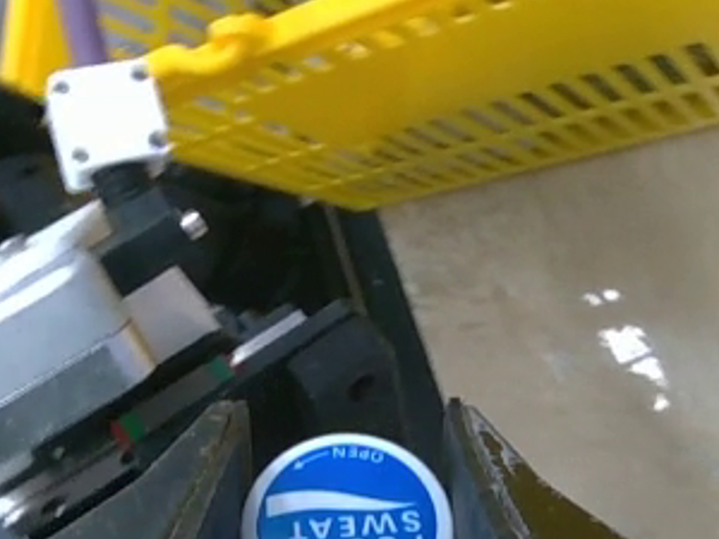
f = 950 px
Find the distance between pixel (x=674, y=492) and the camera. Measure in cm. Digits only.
44.3
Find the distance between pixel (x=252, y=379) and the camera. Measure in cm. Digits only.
20.9
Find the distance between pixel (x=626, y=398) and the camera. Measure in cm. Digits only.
46.9
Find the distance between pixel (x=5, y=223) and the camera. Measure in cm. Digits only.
25.3
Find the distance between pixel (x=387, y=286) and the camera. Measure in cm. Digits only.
57.8
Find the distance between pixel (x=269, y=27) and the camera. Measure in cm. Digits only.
34.0
